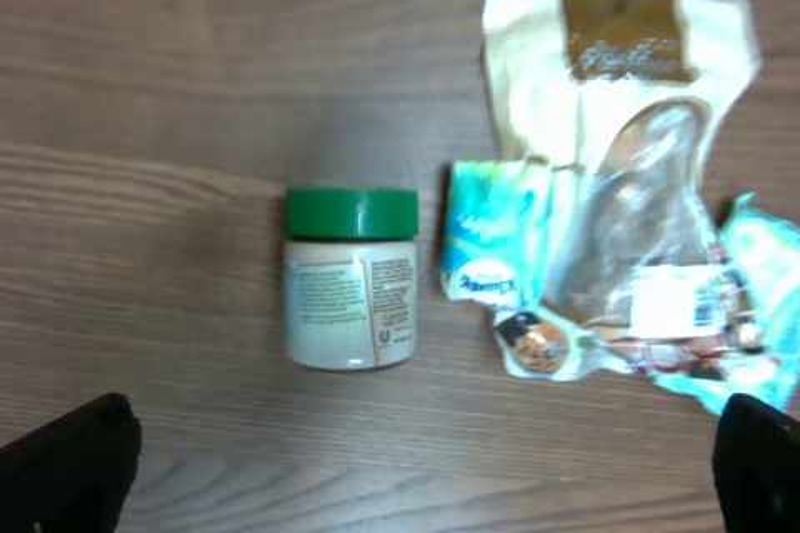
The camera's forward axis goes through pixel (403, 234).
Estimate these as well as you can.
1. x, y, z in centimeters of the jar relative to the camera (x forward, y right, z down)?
(24.7, -2.3, -0.4)
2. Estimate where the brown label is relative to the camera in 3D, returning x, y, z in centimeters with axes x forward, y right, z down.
(30.6, 12.6, -11.5)
